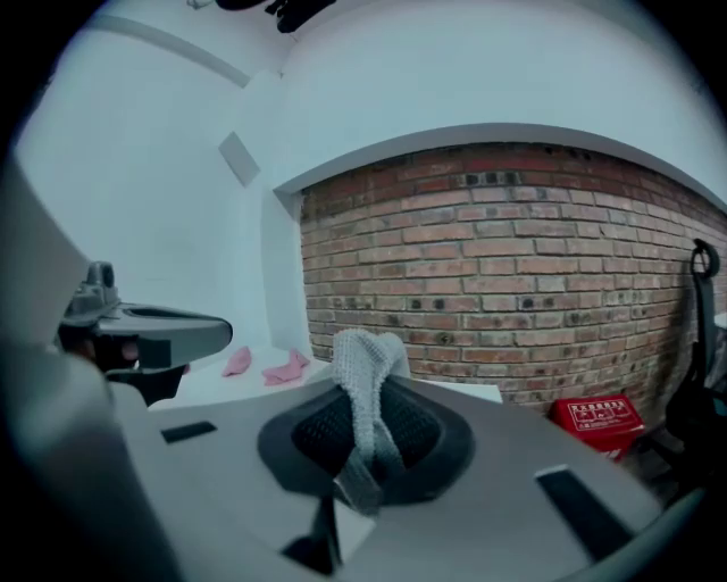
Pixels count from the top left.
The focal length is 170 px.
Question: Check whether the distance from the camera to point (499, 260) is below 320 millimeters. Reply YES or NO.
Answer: NO

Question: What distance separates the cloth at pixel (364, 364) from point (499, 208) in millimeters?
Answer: Around 625 millimeters, point to point.

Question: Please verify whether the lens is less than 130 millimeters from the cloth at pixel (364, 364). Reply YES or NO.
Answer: YES

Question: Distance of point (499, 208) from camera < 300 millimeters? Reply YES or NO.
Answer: NO

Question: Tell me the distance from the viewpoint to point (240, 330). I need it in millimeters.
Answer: Looks like 612 millimeters.

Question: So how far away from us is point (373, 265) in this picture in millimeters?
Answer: That's 635 millimeters.

